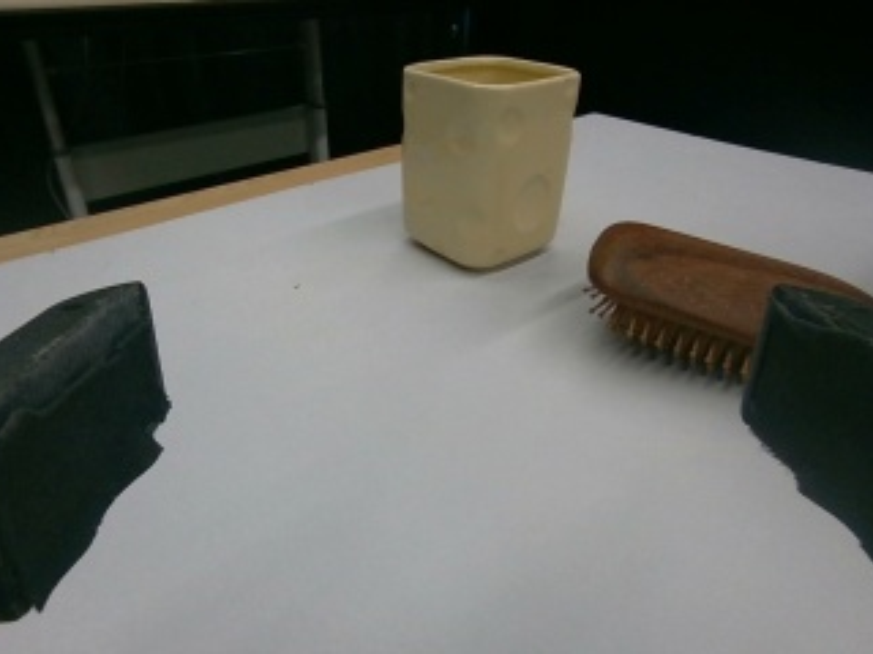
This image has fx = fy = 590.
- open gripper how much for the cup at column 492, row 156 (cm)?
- 9.8 centimeters
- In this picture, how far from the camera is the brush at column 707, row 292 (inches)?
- 10.1 inches
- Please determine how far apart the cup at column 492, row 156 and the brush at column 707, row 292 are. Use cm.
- 13.1 centimeters
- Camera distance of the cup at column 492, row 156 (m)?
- 0.319 meters
